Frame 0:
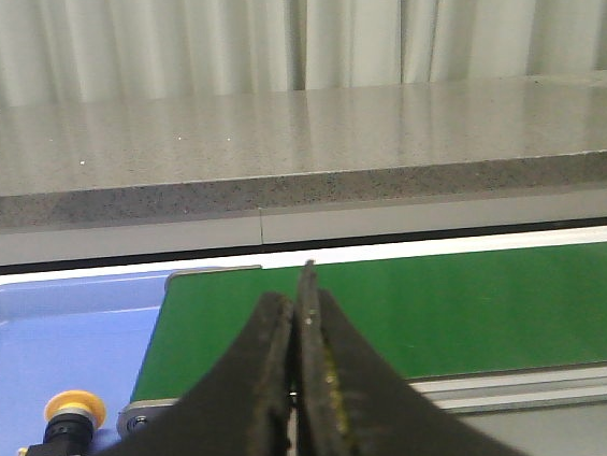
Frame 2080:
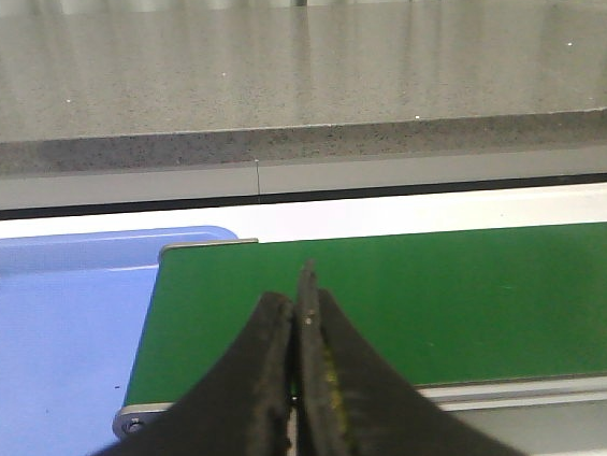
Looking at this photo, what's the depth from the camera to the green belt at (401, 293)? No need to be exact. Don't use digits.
Thirty-eight centimetres.
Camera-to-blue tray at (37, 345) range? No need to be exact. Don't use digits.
Forty-three centimetres.
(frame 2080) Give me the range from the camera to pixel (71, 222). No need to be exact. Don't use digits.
Fifty-eight centimetres.
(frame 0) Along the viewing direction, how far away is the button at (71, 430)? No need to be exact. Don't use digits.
Thirty-four centimetres.
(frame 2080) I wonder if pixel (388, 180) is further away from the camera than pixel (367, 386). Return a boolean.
True
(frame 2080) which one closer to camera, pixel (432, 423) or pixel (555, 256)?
Pixel (432, 423).
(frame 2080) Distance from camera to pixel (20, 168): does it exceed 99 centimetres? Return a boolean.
False
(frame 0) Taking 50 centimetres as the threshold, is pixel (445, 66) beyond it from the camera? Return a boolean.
True
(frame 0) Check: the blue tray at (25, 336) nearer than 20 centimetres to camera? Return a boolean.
False
